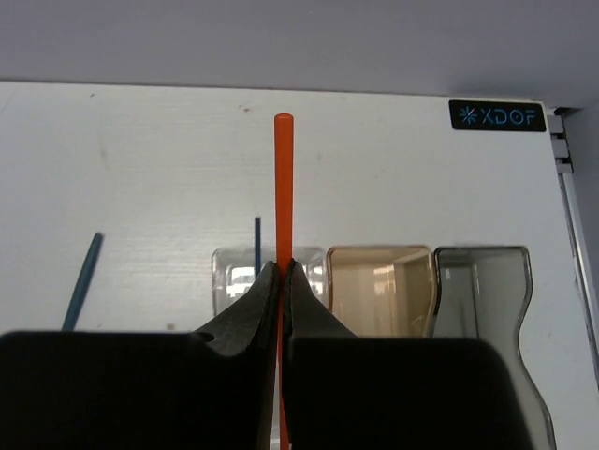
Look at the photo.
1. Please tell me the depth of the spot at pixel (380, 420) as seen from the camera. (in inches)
roughly 1.2 inches
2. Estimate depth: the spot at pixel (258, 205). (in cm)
roughly 33.1 centimeters
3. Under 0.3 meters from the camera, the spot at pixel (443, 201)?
nope
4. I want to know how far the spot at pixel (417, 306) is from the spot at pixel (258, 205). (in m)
roughly 0.161 meters
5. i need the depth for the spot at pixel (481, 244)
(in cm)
roughly 35.5 centimeters
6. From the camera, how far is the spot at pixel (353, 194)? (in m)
roughly 0.346 meters
